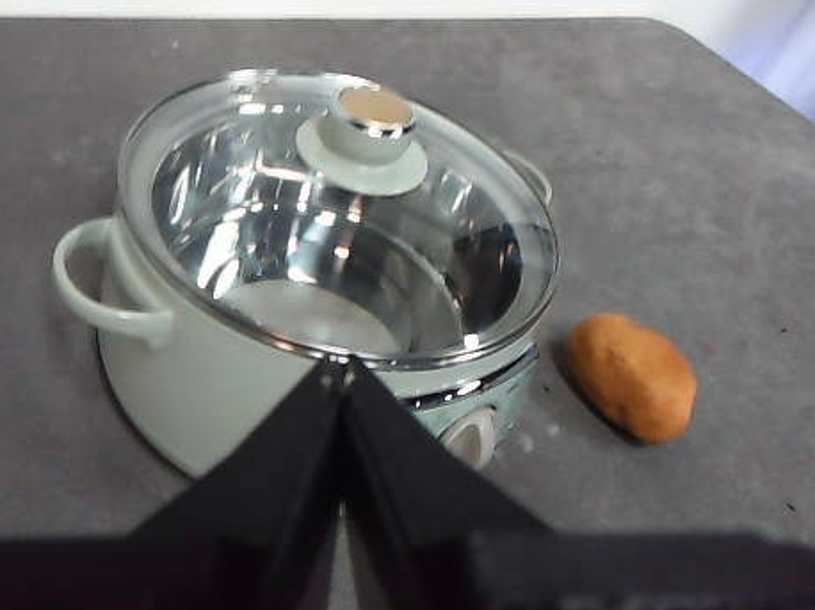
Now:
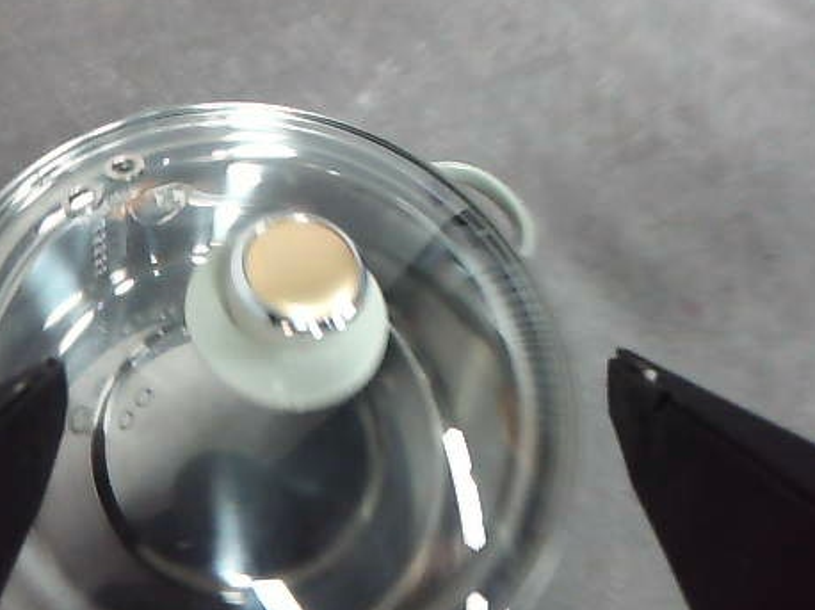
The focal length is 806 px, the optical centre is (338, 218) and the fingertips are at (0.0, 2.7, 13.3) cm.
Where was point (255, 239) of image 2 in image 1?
[349, 91]
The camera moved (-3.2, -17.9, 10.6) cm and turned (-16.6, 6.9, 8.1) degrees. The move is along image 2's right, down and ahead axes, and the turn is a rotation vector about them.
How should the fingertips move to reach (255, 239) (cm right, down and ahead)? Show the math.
In image 1: (349, 91)
Lens distortion: small
Without the rotation = (349, 91) rotated by (16.6, -6.9, -8.1) degrees = (210, -162)
Parallax in y = -162 − 239 = -401 px
Pixels from centre = -162 − 218 = -380 px
Depth = (focal length × move down − pixels from centre × move ahead) ÷ parallax = (806 × (-17.9) − (-380) × 10.6) ÷ (-401) = (-14427.4 − (-4028)) ÷ (-401) = -10399.4 ÷ (-401) = 25.9 cm
Right of the camera = (x − centre x) × depth ÷ focal length = (255 − 338) × 25.9 ÷ 806 = -2.7 cm
Down from the camera = (y − centre y) × depth ÷ focal length = (239 − 218) × 25.9 ÷ 806 = 0.7 cm
From the fingertips = (right, down, depth) − fingertips = (-2.7, 0.7, 25.9) − (0.0, 2.7, 13.3) = (-2.7, -2.0, 12.6) cm
Between the fingers? no
